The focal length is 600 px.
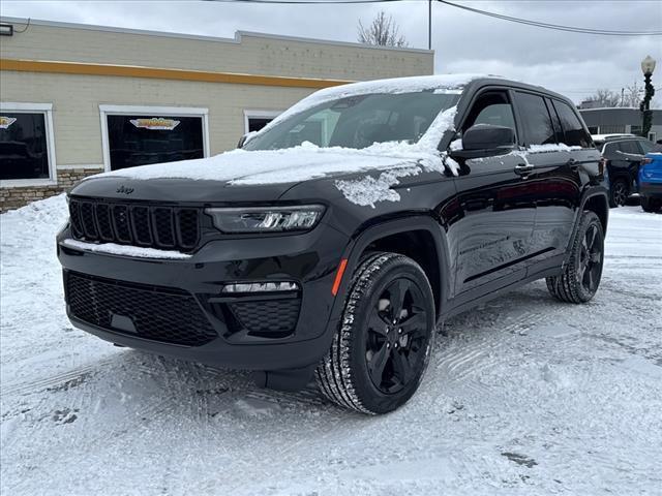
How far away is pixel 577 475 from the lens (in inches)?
101

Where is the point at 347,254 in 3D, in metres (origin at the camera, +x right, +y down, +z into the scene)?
(0.07, 0.03, 2.76)

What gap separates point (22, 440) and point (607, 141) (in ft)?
49.3

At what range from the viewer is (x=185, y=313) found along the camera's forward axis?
8.87 feet

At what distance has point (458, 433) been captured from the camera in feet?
9.70

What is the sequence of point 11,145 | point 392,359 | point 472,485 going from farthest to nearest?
point 11,145 → point 392,359 → point 472,485

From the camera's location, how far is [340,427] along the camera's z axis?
10.00 ft

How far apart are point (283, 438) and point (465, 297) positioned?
1478 millimetres

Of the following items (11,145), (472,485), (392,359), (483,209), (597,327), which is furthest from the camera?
(11,145)

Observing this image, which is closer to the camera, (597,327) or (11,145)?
(597,327)

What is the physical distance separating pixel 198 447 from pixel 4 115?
38.3ft

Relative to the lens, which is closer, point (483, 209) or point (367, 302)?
point (367, 302)

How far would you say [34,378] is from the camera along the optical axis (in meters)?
3.81

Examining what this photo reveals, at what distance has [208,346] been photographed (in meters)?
2.67

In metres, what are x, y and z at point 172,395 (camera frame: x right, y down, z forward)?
(-0.91, 0.84, 3.45)

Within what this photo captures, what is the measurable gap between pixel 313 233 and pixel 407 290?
75cm

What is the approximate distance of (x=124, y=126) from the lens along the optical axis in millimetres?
13609

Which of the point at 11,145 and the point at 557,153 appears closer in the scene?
the point at 557,153

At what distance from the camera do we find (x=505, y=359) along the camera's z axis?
13.0 feet

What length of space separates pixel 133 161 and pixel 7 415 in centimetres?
1132

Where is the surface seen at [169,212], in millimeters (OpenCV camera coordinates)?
(-741, -163, 2756)

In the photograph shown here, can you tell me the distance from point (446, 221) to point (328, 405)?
1222 millimetres

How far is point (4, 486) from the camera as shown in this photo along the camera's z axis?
262 cm
